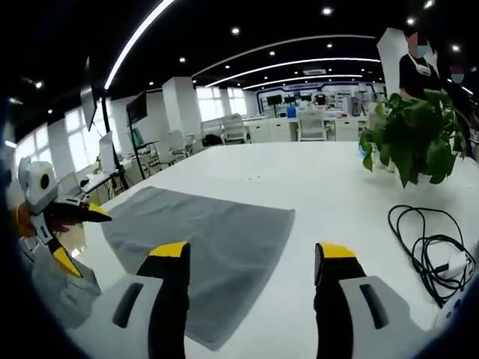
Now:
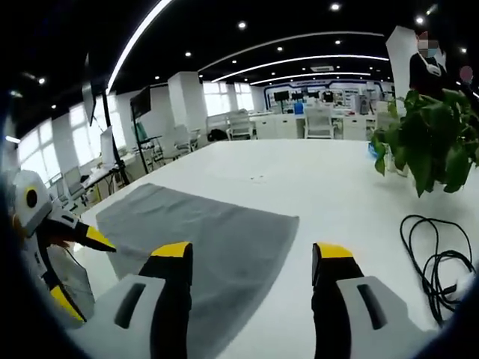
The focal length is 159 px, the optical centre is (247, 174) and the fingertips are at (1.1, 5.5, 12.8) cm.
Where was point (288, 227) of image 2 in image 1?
[285, 219]
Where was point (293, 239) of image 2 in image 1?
[290, 230]
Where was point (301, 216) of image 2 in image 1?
[297, 209]
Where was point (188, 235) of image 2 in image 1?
[191, 231]
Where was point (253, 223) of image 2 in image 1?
[253, 217]
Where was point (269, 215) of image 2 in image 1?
[267, 210]
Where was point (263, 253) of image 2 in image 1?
[263, 242]
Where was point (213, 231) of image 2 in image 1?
[218, 225]
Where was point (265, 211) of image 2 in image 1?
[263, 206]
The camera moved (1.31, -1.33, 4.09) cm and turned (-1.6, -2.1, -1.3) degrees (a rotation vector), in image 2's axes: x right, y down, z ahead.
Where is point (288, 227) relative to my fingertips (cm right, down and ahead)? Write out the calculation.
Same point in image 1: (285, 219)
Lens distortion: too large to triangulate
Estimated depth ≈ 30.3 cm
Right of the camera ≈ 8.3 cm
Down from the camera ≈ 10.7 cm
From the fingertips = (right, down, depth) - fingertips = (8.3, 10.7, 30.3) - (1.1, 5.5, 12.8) = (7.2, 5.2, 17.5) cm
Between the fingers? no
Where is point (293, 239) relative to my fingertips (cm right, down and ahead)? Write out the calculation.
Same point in image 1: (290, 230)
Lens distortion: too large to triangulate
Estimated depth ≈ 26.9 cm
Right of the camera ≈ 8.5 cm
Down from the camera ≈ 12.1 cm
From the fingertips = (right, down, depth) - fingertips = (8.5, 12.1, 26.9) - (1.1, 5.5, 12.8) = (7.4, 6.6, 14.1) cm
Between the fingers? no
